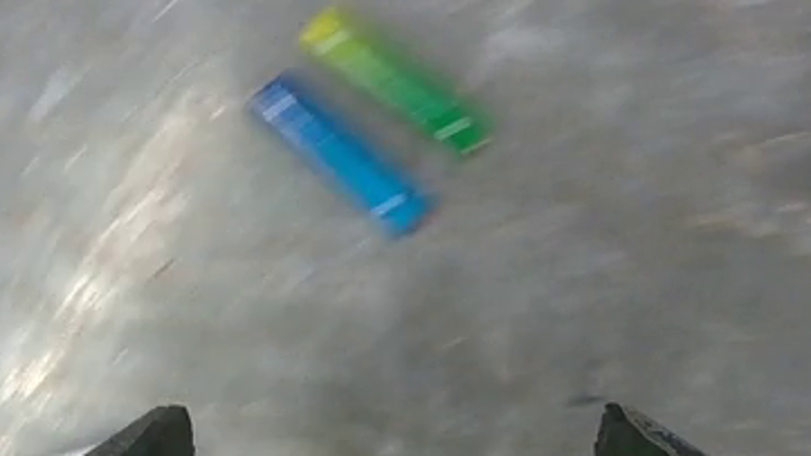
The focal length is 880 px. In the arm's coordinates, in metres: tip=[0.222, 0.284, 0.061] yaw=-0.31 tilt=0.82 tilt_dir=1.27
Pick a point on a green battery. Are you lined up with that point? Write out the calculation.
Green battery: at (340, 39)
Going straight down, the gripper lands at: (394, 385)
Gap right in the picture ≈ -0.010 m
Gap up in the picture ≈ 0.074 m
Picture right, in the arm's axes = (cos(yaw), sin(yaw)) = (cos(-0.31), sin(-0.31)) = (0.952, -0.305)
Picture up, in the arm's axes = (-sin(yaw), cos(yaw)) = (0.305, 0.952)
Move = gap right × picture right + gap up × picture up = -0.010 × (0.952, -0.305) + 0.074 × (0.305, 0.952) = (0.013, 0.073) m
New position = tip + move = (0.222, 0.284) + (0.013, 0.073) = (0.235, 0.357) m
Distance to move = √(0.013² + 0.073²) = 0.074 m
Lined up (within 0.02 m)? 0.074 ≥ 0.02, so no
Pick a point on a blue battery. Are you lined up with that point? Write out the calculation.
Blue battery: at (284, 104)
Going straight down, the gripper lands at: (394, 385)
Gap right in the picture ≈ -0.022 m
Gap up in the picture ≈ 0.061 m
Picture right, in the arm's axes = (cos(yaw), sin(yaw)) = (cos(-0.31), sin(-0.31)) = (0.952, -0.305)
Picture up, in the arm's axes = (-sin(yaw), cos(yaw)) = (0.305, 0.952)
Move = gap right × picture right + gap up × picture up = -0.022 × (0.952, -0.305) + 0.061 × (0.305, 0.952) = (-0.002, 0.065) m
New position = tip + move = (0.222, 0.284) + (-0.002, 0.065) = (0.220, 0.349) m
Distance to move = √((-0.002)² + 0.065²) = 0.065 m
Lined up (within 0.02 m)? 0.065 ≥ 0.02, so no
